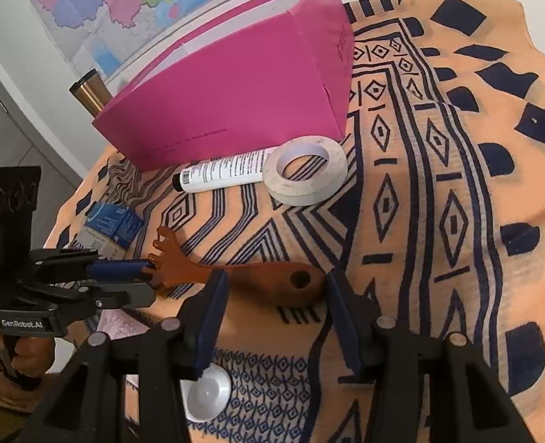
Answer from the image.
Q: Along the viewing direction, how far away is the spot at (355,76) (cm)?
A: About 23.1 centimeters.
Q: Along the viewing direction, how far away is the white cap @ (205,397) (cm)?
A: About 10.0 centimeters.
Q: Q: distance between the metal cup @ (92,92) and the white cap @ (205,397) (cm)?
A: About 63.5 centimeters.
